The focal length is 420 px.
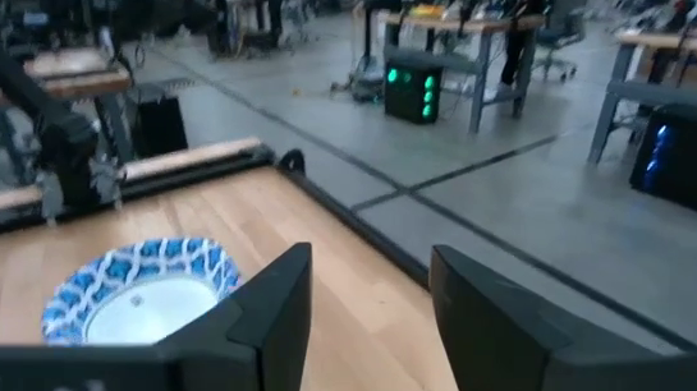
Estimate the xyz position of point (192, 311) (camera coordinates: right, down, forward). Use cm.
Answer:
(-17.0, 12.6, 44.1)

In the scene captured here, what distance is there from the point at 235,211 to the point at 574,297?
1.618m

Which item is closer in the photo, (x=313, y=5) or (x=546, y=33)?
(x=546, y=33)

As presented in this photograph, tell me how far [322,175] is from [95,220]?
2.157 meters

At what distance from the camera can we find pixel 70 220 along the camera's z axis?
679 mm

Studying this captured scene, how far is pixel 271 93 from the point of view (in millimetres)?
4614

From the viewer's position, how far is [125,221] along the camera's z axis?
674mm

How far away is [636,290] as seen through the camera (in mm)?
1802

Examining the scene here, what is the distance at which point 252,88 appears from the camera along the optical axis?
473.8 centimetres

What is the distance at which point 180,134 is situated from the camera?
2489 mm

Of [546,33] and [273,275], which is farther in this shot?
[546,33]

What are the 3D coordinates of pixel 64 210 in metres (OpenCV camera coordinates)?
(-0.481, 0.025, 0.673)

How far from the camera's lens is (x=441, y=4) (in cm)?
366.4

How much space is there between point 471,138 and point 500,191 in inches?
34.63

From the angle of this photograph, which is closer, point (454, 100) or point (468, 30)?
point (468, 30)

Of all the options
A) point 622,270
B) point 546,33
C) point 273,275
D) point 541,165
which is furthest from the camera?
point 546,33

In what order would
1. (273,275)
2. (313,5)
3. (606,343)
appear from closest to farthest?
(606,343) < (273,275) < (313,5)

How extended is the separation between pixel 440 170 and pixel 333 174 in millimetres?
739

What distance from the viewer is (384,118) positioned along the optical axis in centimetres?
385.6

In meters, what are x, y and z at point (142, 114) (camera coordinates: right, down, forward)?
(-1.169, -0.461, 2.287)

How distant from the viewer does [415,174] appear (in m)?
2.826

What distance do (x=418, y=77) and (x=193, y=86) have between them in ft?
9.317

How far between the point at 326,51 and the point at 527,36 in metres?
2.967
